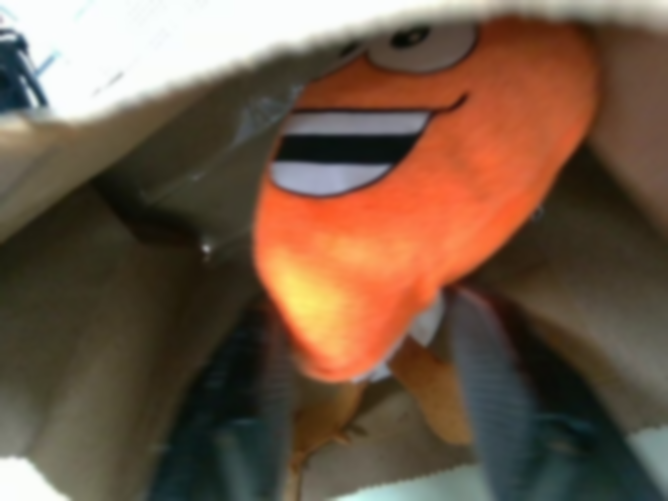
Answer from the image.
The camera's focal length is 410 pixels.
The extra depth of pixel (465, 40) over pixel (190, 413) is 2.1 cm.
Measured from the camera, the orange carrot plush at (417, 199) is 7.5 cm away.
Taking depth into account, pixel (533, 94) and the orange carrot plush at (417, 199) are 3.2 cm apart.
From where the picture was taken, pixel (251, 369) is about 7.5 cm away.
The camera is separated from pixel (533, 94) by 7.9 cm.
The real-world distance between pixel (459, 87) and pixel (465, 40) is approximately 1.3 cm.
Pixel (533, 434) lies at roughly 6.4 cm from the camera.
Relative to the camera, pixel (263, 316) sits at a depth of 8.8 cm.
